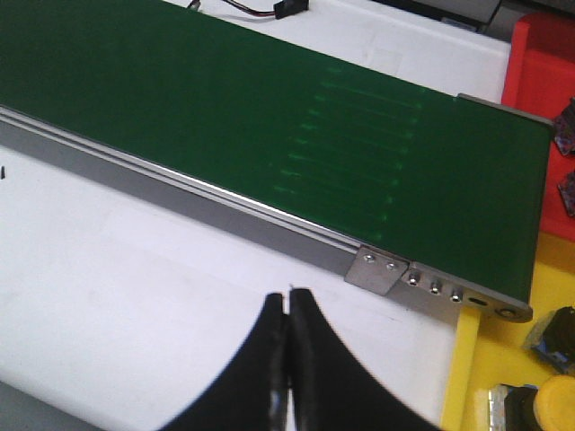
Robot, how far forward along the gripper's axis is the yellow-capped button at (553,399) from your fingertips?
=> 96 millimetres
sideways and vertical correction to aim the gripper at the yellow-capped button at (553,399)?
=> 145 millimetres right and 116 millimetres down
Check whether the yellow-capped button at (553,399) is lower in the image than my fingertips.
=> yes
